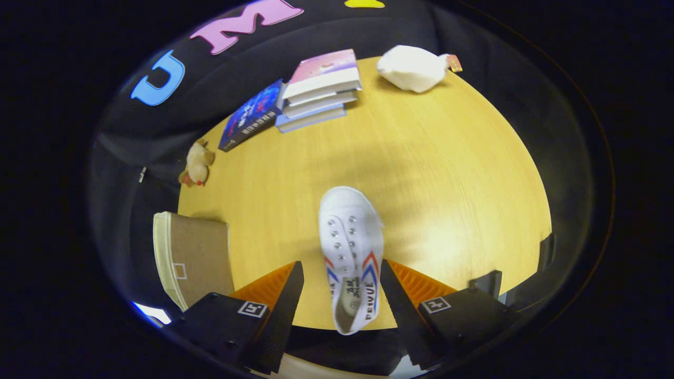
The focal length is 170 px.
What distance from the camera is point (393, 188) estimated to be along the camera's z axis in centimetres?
24.7

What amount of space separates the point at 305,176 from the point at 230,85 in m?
0.601

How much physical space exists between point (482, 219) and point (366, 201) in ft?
0.573

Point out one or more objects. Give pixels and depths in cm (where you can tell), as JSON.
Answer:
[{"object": "small plush toy", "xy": [198, 164], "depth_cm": 43.6}, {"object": "blue book", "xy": [251, 114], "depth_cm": 36.8}, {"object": "white canvas shoe", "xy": [351, 237], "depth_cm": 20.8}, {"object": "round yellow wooden table", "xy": [448, 173], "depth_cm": 22.0}, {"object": "storage box", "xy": [198, 255]}]

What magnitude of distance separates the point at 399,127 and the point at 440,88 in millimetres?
173

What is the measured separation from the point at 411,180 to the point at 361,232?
0.381 ft

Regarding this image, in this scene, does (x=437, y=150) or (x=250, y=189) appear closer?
(x=437, y=150)

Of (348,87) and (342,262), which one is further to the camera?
(348,87)

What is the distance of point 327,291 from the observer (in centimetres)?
24.0

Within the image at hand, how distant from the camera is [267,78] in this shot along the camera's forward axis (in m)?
0.461

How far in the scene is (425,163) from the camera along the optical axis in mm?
237

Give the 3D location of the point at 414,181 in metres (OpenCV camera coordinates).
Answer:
(0.107, -0.025, 0.237)

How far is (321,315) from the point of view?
0.751ft

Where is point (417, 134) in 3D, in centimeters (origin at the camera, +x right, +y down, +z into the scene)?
(12.8, -11.9, 25.3)

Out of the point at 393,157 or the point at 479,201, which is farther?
the point at 393,157

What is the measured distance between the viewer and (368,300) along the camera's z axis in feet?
0.537

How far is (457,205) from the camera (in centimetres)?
20.3

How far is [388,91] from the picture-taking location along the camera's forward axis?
299mm
